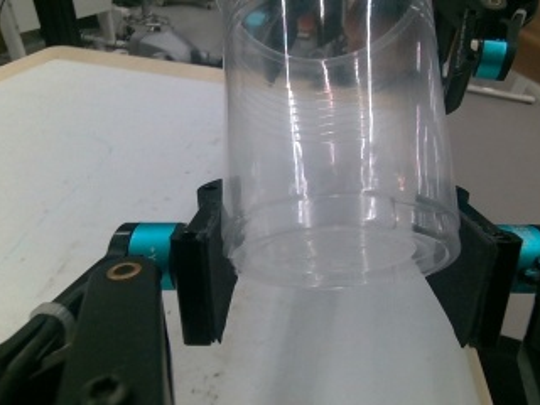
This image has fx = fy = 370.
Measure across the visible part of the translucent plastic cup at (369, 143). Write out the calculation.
Real size ~ 5.2 cm
Edge pixels: (227, 144), (447, 143)
Size in pixels = sqrt((447 - 227)**2 + (144 - 143)**2) = 220 px
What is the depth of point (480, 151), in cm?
178.4
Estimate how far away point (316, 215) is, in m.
0.077
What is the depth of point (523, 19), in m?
0.162
